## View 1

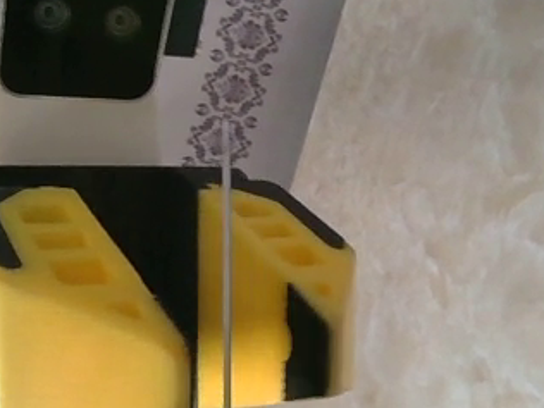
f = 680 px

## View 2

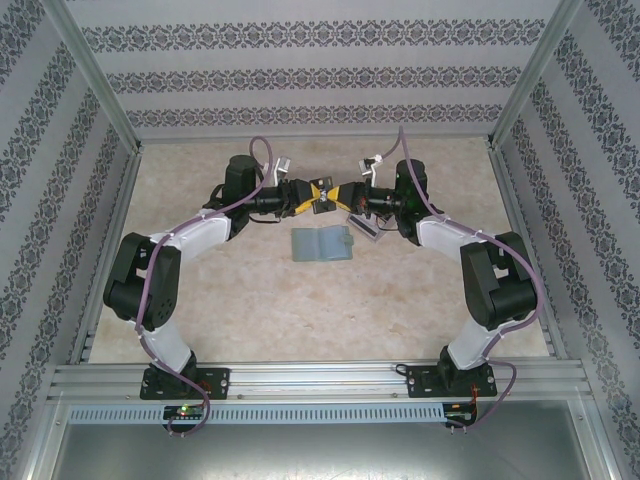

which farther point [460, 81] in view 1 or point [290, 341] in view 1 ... Point [460, 81] in view 1
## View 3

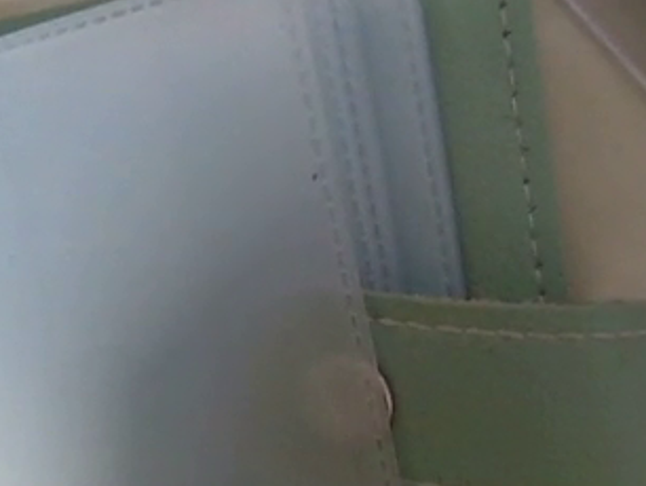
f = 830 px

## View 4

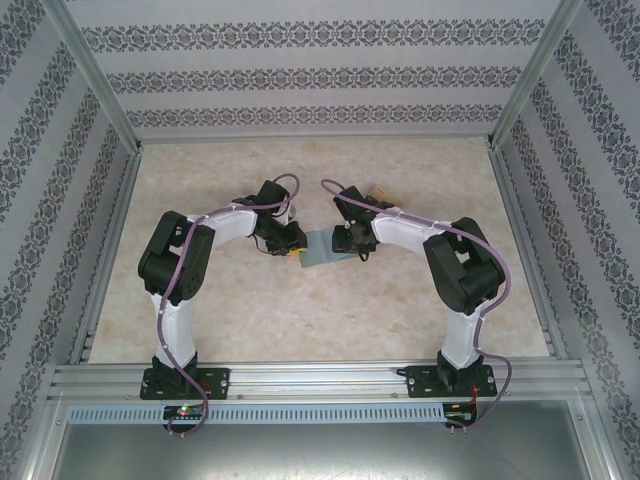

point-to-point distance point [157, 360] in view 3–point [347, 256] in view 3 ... 0.024 m
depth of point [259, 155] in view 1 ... 0.759 m
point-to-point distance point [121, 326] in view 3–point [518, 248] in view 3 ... 0.044 m
